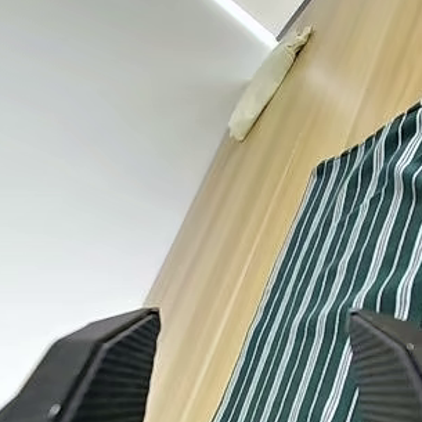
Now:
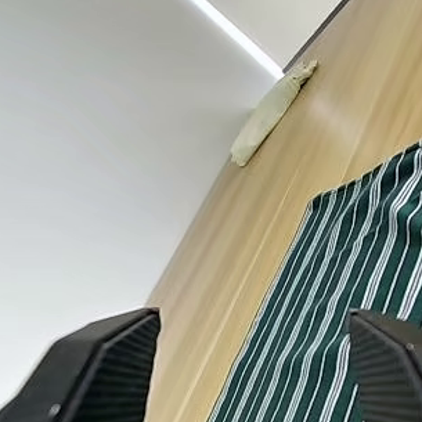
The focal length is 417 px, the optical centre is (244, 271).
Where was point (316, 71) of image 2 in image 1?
[310, 37]
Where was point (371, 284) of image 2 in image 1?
[380, 242]
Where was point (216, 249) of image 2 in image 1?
[221, 224]
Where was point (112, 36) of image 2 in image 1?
[102, 14]
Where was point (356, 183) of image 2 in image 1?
[359, 147]
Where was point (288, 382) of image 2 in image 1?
[304, 342]
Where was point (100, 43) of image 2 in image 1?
[90, 22]
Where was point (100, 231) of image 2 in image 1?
[104, 214]
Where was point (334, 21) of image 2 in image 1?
out of view
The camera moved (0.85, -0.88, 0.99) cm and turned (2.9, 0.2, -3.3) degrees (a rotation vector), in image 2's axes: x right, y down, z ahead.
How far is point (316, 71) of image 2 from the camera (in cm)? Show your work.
Same point in image 1: (310, 37)
Lens distortion: small
Without the rotation = (310, 37) rotated by (-2.9, -0.2, 3.3) degrees = (319, 68)
Shift in x = 319 - 316 = 3 px, too small to triangulate
Depth by eye: about 69.8 cm
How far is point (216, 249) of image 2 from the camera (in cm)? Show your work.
Same point in image 1: (221, 224)
Lens distortion: small
Without the rotation = (221, 224) rotated by (-2.9, -0.2, 3.3) degrees = (222, 244)
Shift in x = 222 - 216 = 6 px, too small to triangulate
Depth by eye: about 62.1 cm
